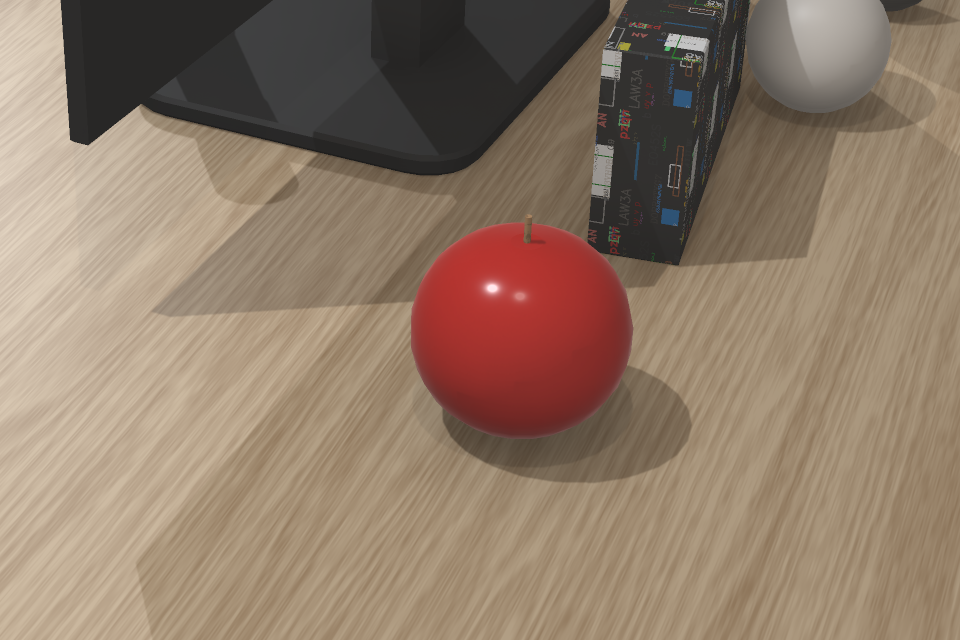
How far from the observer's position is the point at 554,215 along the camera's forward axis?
2.948ft

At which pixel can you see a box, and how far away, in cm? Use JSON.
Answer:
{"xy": [662, 121], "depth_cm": 83.5}

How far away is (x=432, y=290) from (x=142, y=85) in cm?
15.1

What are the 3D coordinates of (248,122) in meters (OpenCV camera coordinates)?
(-0.103, -0.088, 0.942)

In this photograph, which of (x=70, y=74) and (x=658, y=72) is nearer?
(x=70, y=74)

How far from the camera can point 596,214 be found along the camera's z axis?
864 mm

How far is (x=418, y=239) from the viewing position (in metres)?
0.877

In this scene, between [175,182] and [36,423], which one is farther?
[175,182]

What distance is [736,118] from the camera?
0.984 m

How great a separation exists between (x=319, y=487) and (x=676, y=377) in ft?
0.495

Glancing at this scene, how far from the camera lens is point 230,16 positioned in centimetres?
85.4

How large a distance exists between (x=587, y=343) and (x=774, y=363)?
0.384 ft

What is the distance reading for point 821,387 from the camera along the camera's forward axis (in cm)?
79.6

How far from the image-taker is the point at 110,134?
943 millimetres

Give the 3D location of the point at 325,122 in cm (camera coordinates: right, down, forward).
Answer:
(-6.9, -8.8, 94.0)

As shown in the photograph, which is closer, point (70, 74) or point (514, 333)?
point (514, 333)

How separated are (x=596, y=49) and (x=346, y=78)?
13.6cm

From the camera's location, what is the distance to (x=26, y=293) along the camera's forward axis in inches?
32.59
